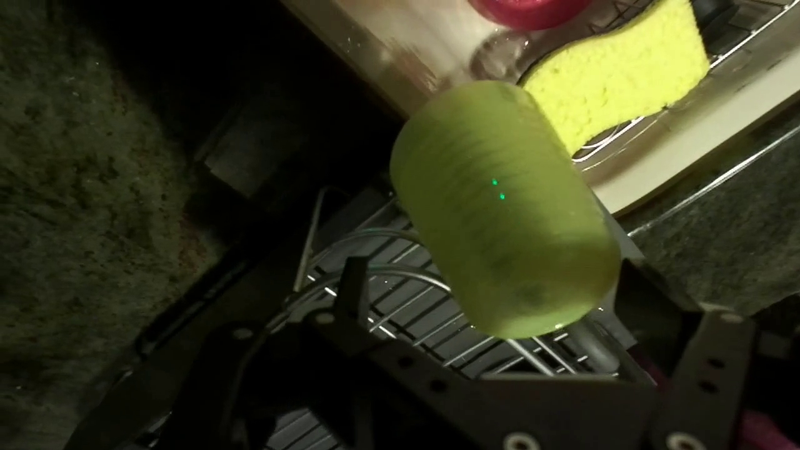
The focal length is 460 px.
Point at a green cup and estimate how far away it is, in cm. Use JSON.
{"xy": [507, 213], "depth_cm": 15.3}
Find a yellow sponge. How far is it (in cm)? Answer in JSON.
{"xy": [619, 75], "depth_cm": 31.2}
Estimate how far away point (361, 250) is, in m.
0.28
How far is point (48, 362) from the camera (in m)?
0.38
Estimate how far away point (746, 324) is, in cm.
11.4
